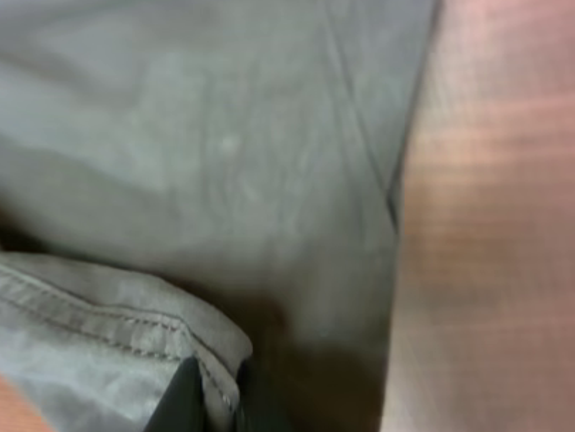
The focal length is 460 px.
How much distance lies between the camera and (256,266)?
0.697 ft

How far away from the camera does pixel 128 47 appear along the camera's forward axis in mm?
212

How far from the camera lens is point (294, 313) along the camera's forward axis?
211 millimetres

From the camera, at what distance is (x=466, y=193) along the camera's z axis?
0.194m

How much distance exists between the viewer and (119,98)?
216 mm

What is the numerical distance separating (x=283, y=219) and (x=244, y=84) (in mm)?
62

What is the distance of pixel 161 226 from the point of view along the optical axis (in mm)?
221

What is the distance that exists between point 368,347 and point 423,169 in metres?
0.080

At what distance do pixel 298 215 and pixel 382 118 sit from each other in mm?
53

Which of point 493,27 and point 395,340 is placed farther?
point 395,340

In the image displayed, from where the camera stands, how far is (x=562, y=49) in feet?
0.597

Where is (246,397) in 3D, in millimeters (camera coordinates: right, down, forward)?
(-7, 29, 74)

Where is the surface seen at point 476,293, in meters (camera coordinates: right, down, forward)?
(0.075, 0.031, 0.197)

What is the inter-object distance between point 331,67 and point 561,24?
82 millimetres

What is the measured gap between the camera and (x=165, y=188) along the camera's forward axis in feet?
0.715

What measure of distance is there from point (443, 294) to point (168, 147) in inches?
5.41

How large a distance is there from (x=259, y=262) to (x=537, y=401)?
0.123 meters

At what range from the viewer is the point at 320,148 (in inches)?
7.91

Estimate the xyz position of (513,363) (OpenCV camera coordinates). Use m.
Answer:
(0.088, 0.058, 0.197)
